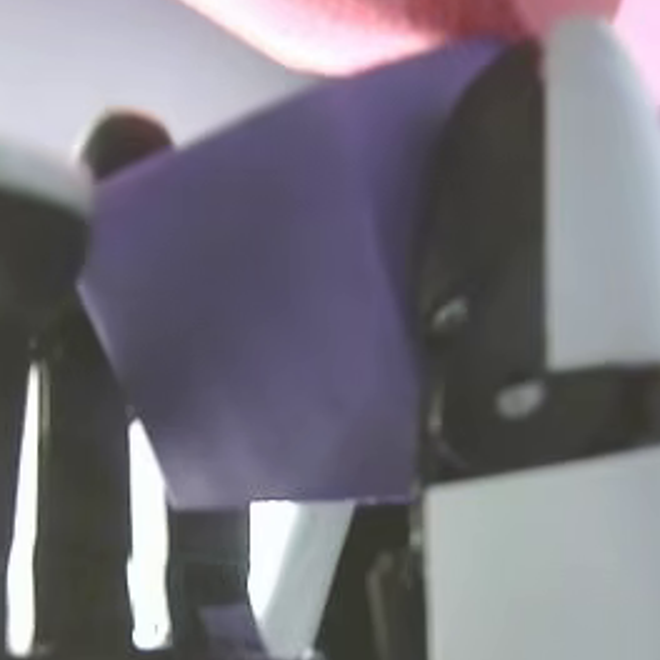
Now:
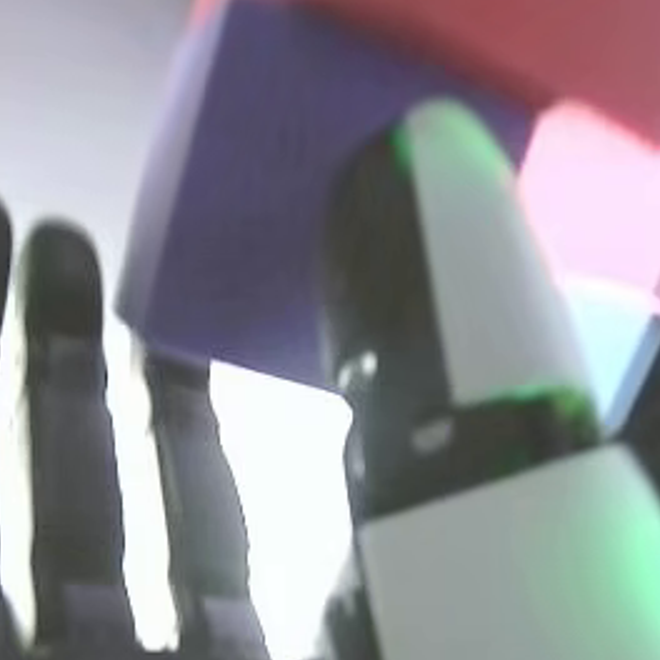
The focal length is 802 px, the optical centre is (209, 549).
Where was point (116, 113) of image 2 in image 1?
[16, 31]
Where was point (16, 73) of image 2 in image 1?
out of view
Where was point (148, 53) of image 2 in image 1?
out of view
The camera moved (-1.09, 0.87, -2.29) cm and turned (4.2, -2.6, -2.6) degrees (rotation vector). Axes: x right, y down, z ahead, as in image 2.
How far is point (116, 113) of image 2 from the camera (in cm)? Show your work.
In image 1: (16, 31)
Lens distortion: too large to triangulate
Estimated depth ≈ 32.0 cm
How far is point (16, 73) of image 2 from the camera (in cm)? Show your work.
In image 1: out of view, so can't triangulate
Estimated depth ≈ 28.8 cm
